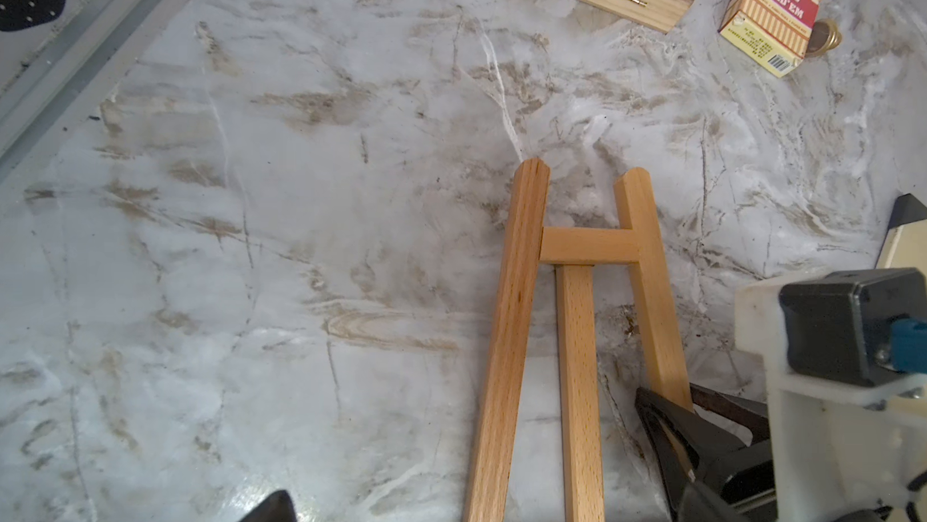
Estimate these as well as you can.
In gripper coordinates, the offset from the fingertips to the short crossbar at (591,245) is 5.9 cm right, 0.7 cm up and 14.9 cm forward.
